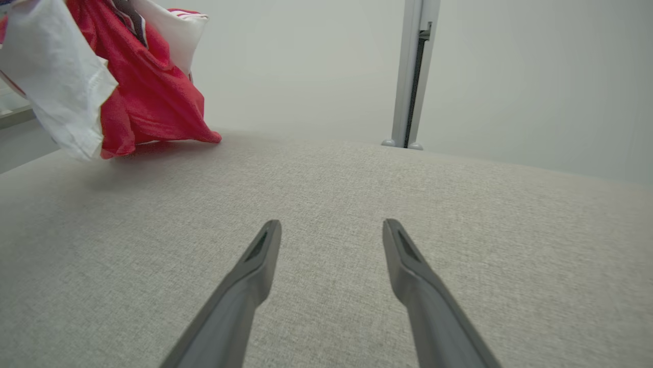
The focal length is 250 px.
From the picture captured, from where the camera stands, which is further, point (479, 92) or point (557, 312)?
point (479, 92)

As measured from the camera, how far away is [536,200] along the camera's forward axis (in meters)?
0.232

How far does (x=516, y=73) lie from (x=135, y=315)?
0.709 metres

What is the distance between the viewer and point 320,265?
0.175 metres

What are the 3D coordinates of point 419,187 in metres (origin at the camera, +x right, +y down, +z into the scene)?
(0.094, -0.016, 0.252)

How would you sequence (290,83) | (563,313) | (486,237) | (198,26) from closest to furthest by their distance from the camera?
(563,313)
(486,237)
(198,26)
(290,83)

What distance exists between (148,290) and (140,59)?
0.229 meters

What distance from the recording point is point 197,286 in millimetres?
167

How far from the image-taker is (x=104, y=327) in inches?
5.85

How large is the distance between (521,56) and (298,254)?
2.005 feet

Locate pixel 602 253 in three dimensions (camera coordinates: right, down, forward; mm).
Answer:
(204, 37, 175)

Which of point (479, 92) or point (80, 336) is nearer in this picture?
point (80, 336)

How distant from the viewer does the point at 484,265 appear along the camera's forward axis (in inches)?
6.70

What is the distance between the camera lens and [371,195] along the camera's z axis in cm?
24.2

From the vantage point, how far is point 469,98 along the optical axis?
567 millimetres

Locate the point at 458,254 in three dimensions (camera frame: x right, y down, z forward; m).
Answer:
(0.095, 0.036, 0.179)

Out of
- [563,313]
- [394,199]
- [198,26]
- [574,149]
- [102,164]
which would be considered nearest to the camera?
[563,313]

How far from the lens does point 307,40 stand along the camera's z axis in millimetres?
627

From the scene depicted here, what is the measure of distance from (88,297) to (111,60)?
0.233 meters

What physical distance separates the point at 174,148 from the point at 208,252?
0.249 m

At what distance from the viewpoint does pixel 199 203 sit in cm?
24.3

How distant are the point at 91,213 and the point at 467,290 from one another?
333 millimetres

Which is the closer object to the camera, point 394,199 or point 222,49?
point 394,199
